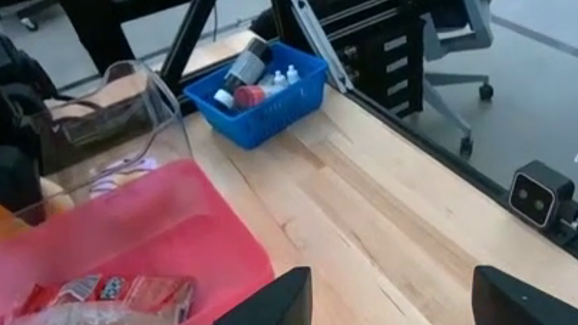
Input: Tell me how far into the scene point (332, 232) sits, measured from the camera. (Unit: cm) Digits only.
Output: 45.0
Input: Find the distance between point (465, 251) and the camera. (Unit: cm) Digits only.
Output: 39.9
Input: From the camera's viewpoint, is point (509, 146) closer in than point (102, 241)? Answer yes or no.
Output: no
